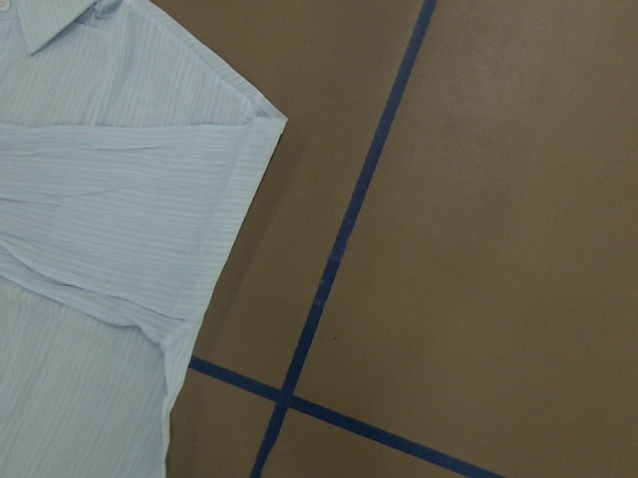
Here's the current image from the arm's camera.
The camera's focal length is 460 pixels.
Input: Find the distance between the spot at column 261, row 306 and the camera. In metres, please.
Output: 0.363
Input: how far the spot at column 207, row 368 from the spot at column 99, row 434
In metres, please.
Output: 0.100
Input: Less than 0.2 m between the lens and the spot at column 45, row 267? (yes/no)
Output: No.
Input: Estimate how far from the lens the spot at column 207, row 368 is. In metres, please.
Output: 0.361
